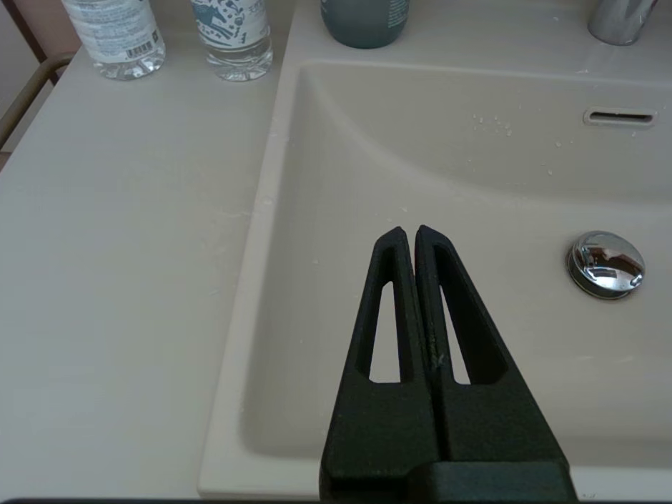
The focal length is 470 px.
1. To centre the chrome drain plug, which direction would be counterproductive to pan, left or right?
left
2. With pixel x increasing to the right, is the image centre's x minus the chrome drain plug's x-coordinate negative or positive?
negative
